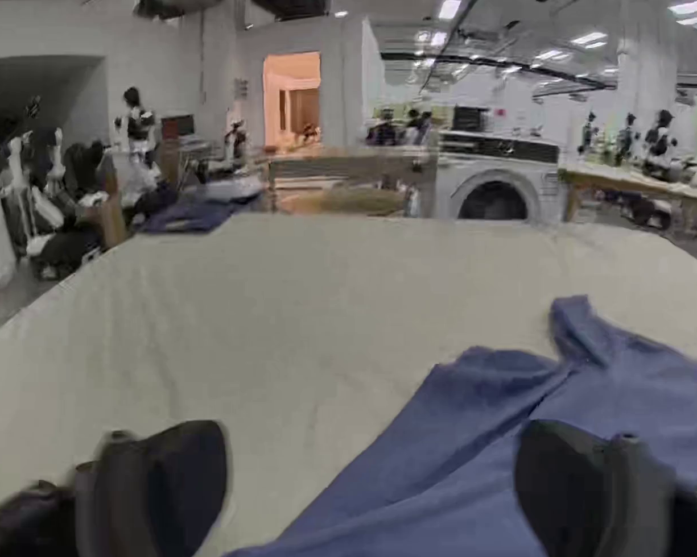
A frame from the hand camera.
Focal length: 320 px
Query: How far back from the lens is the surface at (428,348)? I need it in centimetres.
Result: About 44.4 centimetres.
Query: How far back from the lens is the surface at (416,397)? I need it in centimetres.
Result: Somewhere near 35.0 centimetres.
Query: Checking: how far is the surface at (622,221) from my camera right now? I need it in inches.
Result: About 127.5 inches.
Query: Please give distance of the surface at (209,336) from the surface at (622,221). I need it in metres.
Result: 4.812 metres
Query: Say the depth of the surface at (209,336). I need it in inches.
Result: I'd say 18.6 inches.
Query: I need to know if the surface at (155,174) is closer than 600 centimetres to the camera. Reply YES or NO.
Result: YES
